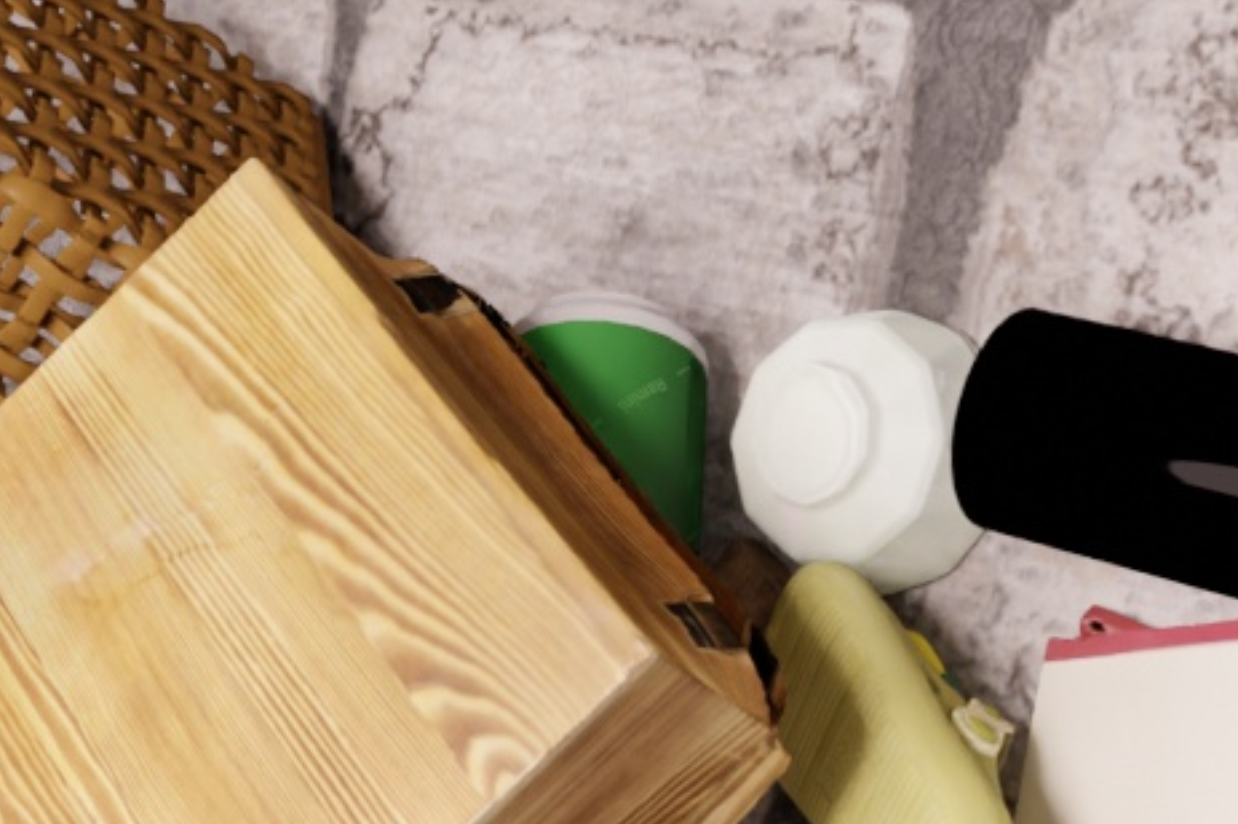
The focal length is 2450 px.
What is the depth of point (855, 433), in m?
0.951
